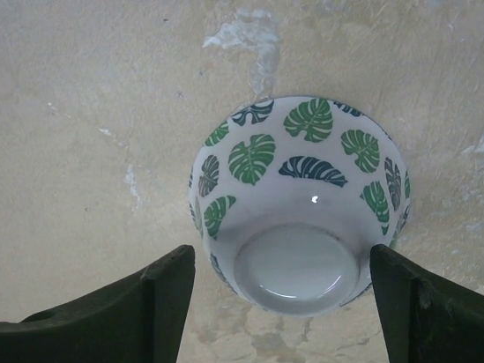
Input: gripper pushed 4 cm where it points... still short of the green-and-white leaf-patterned ceramic bowl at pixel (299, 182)? Reply YES or NO.
Output: NO.
